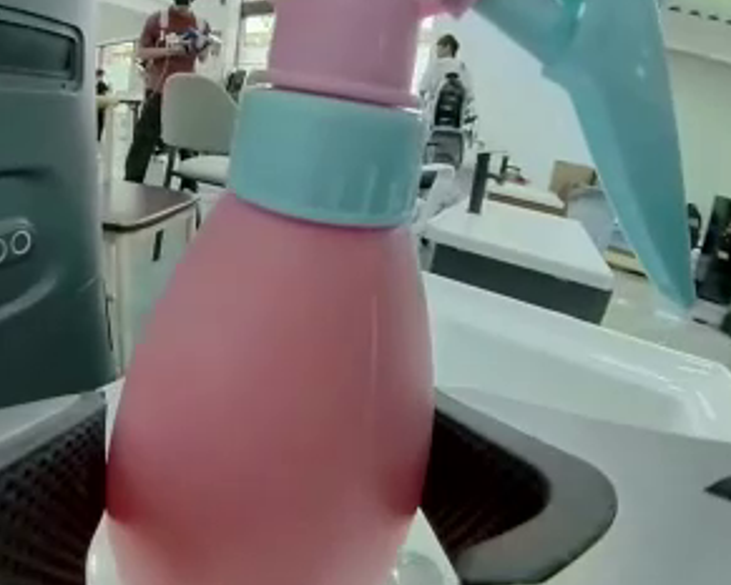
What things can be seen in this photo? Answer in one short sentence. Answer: A pink and teal spray bottle, dark gripper jaws, a white tray-like surface, tables, chairs and a couple of people in the background.
which one is more distant the spot at column 41, row 377 or the spot at column 568, row 267 Answer: spot at column 568, row 267
Which has the larger depth value, the spot at column 48, row 287 or the spray bottle seen at column 275, row 435? Answer: spot at column 48, row 287
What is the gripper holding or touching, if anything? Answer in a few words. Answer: A pink spray bottle
Depth check: which is nearer the camera, the spot at column 212, row 174 or the spot at column 317, row 480? Answer: spot at column 317, row 480
At what distance from the camera does the spot at column 297, row 430 appear? Answer in inches. Answer: 3.1
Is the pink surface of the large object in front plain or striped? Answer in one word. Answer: Plain
